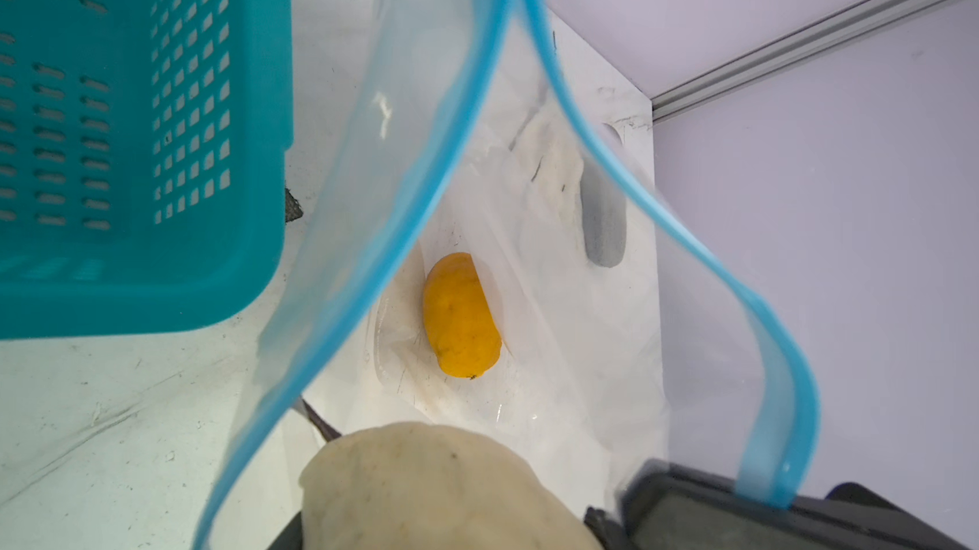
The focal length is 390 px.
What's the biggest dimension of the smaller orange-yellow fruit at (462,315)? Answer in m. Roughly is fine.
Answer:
0.08 meters
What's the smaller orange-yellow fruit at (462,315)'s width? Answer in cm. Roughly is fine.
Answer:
5 centimeters
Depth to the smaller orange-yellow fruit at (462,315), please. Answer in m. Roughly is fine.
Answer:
0.27 meters
